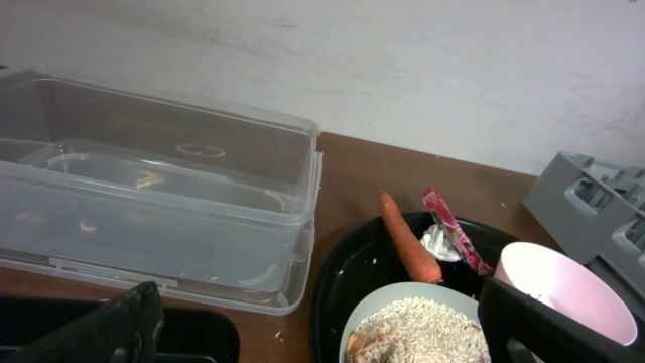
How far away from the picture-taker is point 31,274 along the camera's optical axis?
26.1 cm

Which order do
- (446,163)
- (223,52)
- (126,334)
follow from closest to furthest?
1. (126,334)
2. (223,52)
3. (446,163)

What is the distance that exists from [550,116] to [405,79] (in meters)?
0.302

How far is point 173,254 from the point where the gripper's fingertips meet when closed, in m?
0.194

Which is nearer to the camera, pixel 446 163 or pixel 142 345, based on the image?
pixel 142 345

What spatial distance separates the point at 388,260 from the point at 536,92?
0.480m

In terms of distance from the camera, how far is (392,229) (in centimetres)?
37.2

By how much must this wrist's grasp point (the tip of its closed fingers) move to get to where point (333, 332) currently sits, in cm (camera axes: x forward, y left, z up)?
(17.8, -0.9, -9.1)

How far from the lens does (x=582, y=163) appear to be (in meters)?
0.509

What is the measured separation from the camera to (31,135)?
0.361 meters

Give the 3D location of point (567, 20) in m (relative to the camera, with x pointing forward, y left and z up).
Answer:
(0.544, -0.411, 0.272)

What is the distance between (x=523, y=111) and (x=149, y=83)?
70.5cm

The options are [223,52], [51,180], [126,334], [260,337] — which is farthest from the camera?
[223,52]

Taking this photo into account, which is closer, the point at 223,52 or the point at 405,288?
the point at 405,288

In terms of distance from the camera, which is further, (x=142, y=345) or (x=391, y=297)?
(x=391, y=297)

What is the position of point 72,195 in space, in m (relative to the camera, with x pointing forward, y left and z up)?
(0.215, 0.167, -0.008)

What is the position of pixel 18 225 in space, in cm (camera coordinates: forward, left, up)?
(23.8, 22.4, -3.1)

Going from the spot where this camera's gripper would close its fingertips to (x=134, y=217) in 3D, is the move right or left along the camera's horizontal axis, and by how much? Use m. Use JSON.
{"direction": "left", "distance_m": 0.130}

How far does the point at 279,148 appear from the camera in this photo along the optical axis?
0.400 meters

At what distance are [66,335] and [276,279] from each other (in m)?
0.213

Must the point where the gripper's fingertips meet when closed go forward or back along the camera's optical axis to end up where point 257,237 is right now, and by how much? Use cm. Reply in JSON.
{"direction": "forward", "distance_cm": 13.9}

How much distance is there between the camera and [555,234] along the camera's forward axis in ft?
1.511

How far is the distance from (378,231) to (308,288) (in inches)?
4.67

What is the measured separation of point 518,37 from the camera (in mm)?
557

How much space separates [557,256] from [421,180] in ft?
0.776

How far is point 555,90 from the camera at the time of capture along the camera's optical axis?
605 millimetres

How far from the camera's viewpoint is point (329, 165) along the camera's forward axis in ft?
1.735
